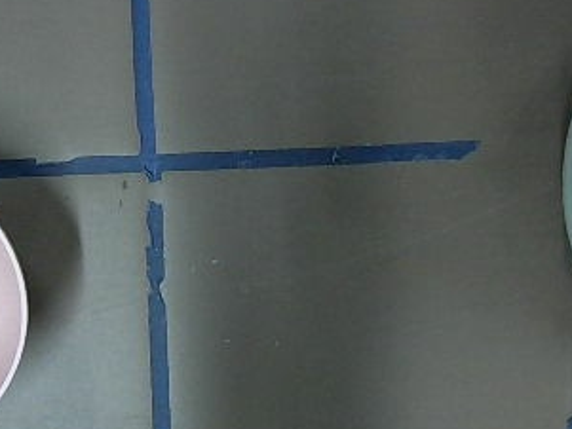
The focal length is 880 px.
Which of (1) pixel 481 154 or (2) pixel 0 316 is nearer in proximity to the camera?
(2) pixel 0 316

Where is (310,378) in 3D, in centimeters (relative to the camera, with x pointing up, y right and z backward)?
(-9.3, 1.4, -50.2)

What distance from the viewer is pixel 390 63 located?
49.4 cm

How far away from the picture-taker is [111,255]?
1.586 ft

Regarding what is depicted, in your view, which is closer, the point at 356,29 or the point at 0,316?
the point at 0,316

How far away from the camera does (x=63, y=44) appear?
472 millimetres

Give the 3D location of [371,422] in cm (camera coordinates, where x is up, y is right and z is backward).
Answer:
(-11.9, 4.9, -50.8)

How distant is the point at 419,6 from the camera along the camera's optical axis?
1.618 ft

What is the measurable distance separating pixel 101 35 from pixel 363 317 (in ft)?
0.71

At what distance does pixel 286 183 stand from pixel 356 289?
7.2 centimetres

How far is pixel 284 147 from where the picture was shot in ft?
1.61

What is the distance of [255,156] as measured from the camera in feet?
1.60

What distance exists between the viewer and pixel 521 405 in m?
0.52

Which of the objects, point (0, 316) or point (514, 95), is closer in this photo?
point (0, 316)

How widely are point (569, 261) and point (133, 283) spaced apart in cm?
24.7

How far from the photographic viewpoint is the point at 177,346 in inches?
19.36

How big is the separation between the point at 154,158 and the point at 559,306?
246 mm

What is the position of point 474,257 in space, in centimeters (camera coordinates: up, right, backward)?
(-2.4, 10.6, -50.7)

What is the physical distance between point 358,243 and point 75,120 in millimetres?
172

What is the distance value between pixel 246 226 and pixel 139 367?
0.326 ft

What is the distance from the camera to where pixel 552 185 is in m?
0.51
